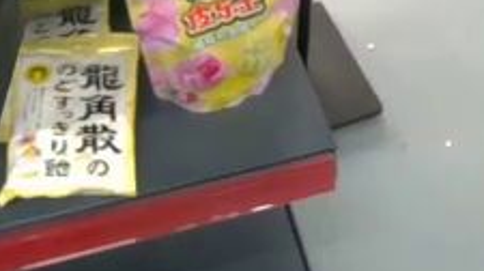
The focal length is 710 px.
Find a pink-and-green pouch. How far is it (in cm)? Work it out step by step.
Pixel: (211, 16)
Opposite edges: (140, 38), (297, 2)
Apparent span = √((297 - 140)² + (38 - 2)²) = 161 px
True span ≈ 15.7 cm
Distance from the camera = focal length · true span / apparent span = 710 · 15.7 / 161 = 69.2 cm
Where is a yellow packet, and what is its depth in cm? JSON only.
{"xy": [67, 112], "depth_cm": 72.8}
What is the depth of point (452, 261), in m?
1.267
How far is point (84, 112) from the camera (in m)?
0.730
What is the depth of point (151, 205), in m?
0.705
